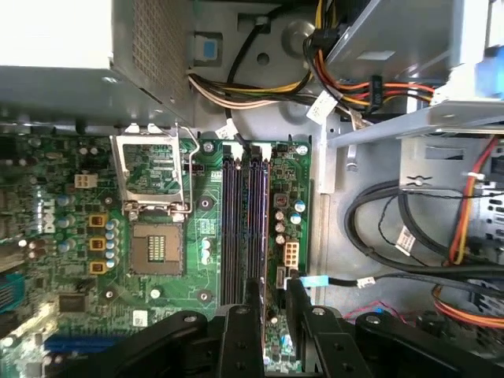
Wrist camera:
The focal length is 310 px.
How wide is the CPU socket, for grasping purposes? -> 4.0 cm
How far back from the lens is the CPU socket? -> 24.3 cm
